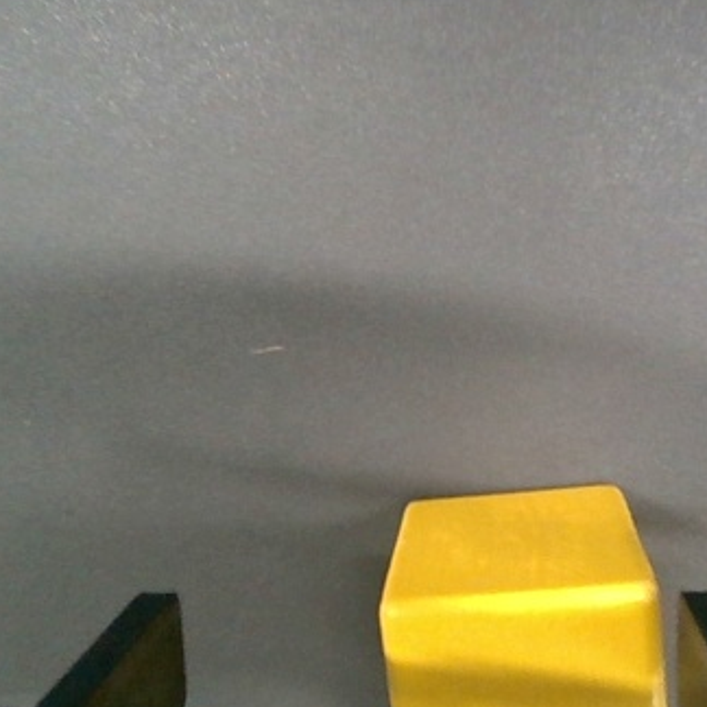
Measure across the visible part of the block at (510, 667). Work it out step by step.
Real size ~ 4.8 cm
Edges: (386, 678), (664, 655)
Apparent size = sqrt((664 - 386)**2 + (678 - 655)**2) = 279 px
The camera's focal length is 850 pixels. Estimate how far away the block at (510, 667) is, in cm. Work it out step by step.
Distance = focal length * real size / apparent size = 850 * 4.8 / 279 = 14.6 cm
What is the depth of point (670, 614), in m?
0.197
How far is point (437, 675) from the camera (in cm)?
14.3
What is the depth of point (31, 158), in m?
0.183
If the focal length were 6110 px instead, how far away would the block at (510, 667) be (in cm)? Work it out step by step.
Distance = focal length * real size / apparent size = 6110 * 4.8 / 279 = 105.1 cm
